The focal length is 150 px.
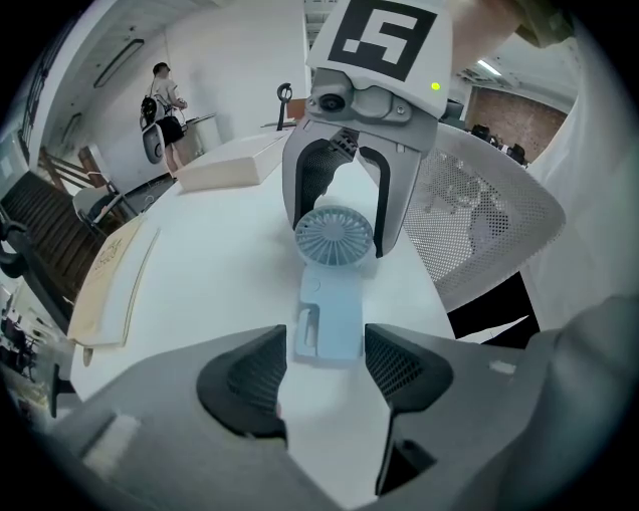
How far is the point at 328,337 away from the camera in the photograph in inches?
3.85

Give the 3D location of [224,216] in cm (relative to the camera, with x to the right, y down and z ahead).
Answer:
(-15.8, -6.4, 22.5)

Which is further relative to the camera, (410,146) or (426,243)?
(426,243)

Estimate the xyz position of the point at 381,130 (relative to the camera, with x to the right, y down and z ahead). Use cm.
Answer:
(4.5, -9.2, 8.6)

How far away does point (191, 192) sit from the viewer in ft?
0.981

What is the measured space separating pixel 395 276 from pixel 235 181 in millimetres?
343

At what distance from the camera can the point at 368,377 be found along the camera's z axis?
0.094 metres

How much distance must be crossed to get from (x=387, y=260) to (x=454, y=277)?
0.255ft

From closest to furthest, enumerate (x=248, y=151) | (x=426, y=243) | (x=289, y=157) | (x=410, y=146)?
(x=410, y=146), (x=289, y=157), (x=248, y=151), (x=426, y=243)

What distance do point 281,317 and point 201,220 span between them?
0.751 feet

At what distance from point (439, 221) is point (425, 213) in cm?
18.8

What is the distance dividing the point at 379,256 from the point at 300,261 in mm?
82

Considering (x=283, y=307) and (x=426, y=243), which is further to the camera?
(x=426, y=243)

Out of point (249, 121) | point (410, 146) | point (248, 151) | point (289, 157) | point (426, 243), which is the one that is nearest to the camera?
point (410, 146)

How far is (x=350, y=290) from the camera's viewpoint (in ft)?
0.385

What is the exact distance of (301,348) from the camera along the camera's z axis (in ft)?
0.364

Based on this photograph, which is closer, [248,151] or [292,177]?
[292,177]

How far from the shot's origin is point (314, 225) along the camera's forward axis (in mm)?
133

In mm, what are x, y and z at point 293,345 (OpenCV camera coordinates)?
(-23, 80, 122)

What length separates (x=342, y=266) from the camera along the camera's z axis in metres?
0.122

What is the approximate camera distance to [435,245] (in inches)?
50.79

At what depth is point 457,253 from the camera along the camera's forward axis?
3.926ft

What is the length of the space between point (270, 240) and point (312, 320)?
11.3cm
